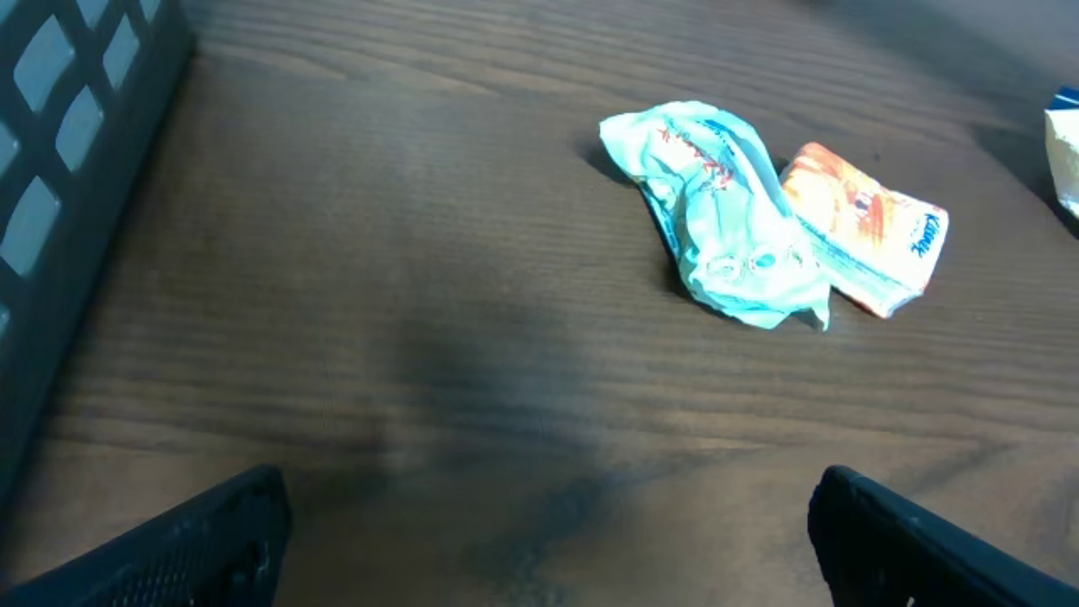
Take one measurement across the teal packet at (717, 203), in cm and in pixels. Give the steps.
Real size ~ 10.3 cm
Edges: (661, 105), (784, 318)
Apparent size = sqrt((784 - 661)**2 + (318 - 105)**2) = 246 px
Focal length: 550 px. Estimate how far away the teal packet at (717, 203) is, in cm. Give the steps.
Depth = focal length * real size / apparent size = 550 * 10.3 / 246 = 23.0 cm
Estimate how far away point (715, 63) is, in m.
0.320
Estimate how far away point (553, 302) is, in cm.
21.8
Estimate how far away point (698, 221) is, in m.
0.211
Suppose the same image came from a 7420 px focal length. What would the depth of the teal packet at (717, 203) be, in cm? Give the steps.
Depth = focal length * real size / apparent size = 7420 * 10.3 / 246 = 310.7 cm
